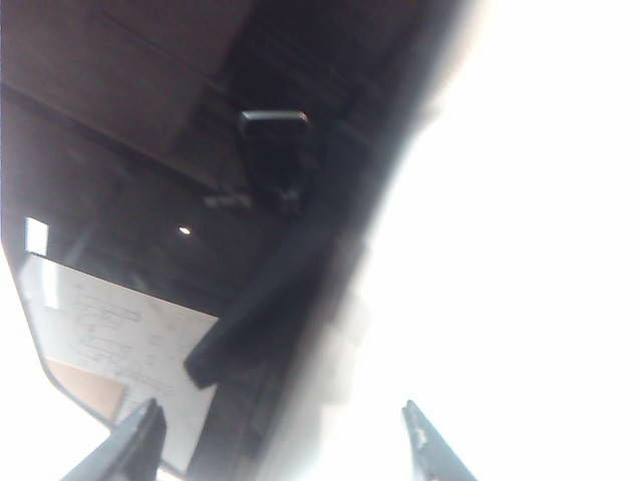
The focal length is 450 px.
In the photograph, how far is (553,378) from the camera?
0.09 metres

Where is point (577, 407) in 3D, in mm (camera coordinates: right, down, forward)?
(48, 33, 89)

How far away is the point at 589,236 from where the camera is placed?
0.274 feet

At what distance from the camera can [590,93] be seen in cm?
8.0

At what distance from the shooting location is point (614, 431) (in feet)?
0.28

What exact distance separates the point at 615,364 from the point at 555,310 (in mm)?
14

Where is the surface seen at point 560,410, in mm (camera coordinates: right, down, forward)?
(45, 33, 89)

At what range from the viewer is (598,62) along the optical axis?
79 millimetres

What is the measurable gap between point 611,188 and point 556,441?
5.1 centimetres

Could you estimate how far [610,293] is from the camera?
0.274 ft

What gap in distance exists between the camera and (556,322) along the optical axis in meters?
0.09

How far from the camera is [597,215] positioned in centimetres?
8.3

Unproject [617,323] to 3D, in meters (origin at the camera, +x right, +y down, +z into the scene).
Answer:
(0.053, 0.015, 0.084)

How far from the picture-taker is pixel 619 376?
84 millimetres
